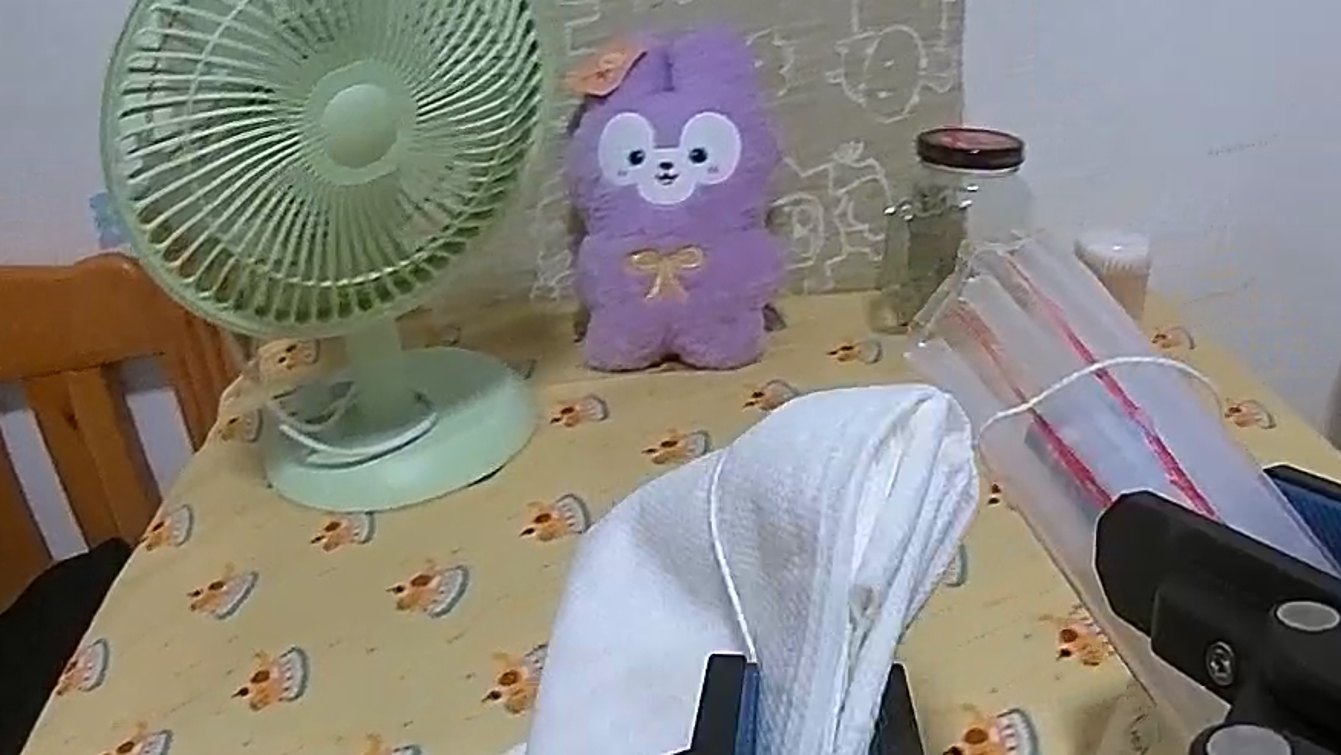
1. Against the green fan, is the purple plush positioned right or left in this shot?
right
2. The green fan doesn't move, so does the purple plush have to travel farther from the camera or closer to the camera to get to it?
closer
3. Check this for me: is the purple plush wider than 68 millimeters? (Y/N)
Y.
